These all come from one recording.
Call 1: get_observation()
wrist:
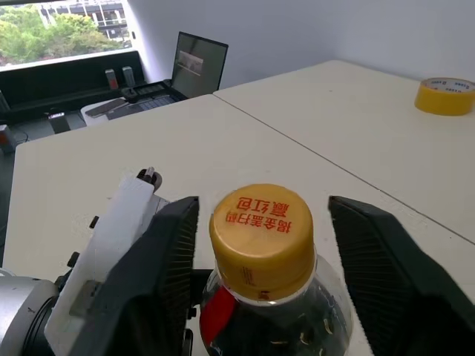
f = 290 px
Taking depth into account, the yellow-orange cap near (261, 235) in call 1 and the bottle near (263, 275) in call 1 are 1.0 centimetres apart.
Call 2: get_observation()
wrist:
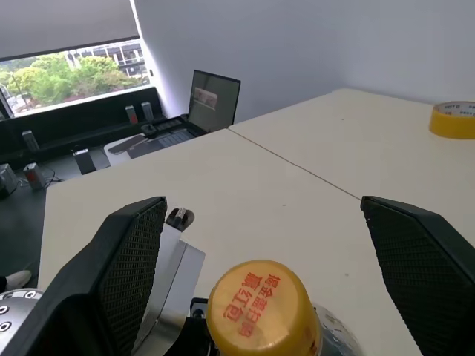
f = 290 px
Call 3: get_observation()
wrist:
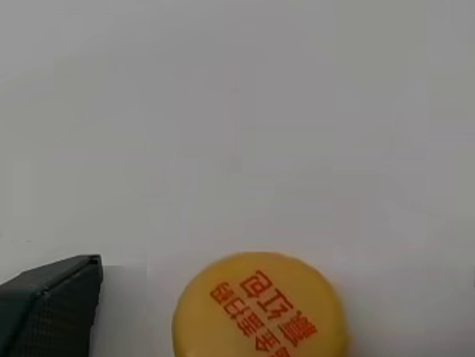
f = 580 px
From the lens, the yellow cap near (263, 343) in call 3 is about 8.3 centimetres away.
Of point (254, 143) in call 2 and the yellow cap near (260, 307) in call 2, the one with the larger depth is point (254, 143) in call 2.
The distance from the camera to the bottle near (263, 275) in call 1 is 7.7 centimetres.
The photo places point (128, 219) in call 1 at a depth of 12.2 centimetres.
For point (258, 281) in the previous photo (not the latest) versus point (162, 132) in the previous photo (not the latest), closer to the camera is point (258, 281) in the previous photo (not the latest).
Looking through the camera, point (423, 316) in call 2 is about 7.1 centimetres away.
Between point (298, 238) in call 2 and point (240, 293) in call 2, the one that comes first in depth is point (240, 293) in call 2.
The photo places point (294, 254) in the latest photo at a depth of 10.8 centimetres.
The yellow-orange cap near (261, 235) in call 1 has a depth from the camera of 7.8 centimetres.
